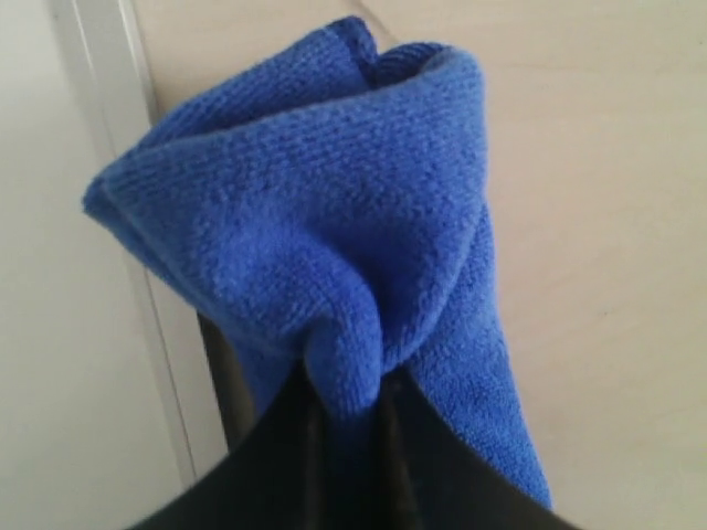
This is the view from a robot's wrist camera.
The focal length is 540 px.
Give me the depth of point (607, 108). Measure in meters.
Close to 0.134 meters.
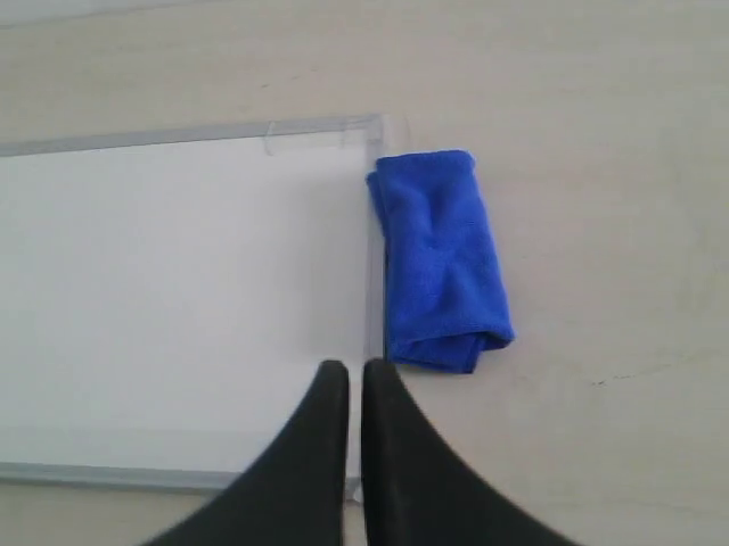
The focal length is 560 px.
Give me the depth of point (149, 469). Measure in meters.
Close to 0.389 meters.
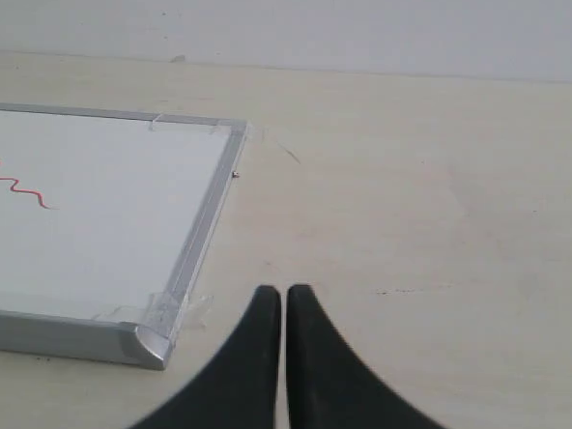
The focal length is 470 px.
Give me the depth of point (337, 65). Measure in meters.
Close to 0.636 meters.
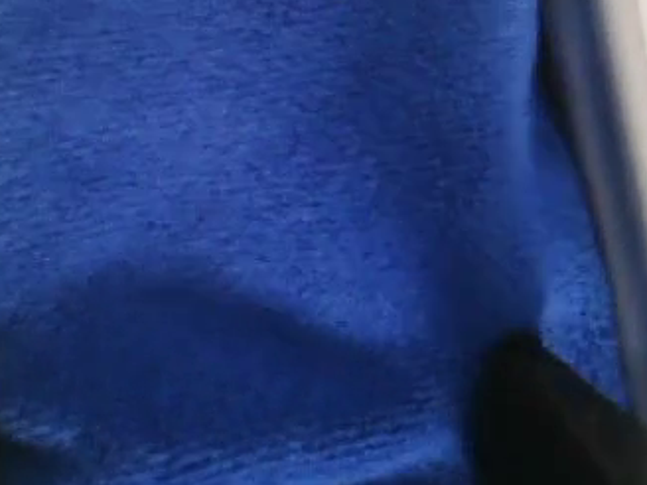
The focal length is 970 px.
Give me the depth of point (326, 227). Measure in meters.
Close to 0.105 meters.
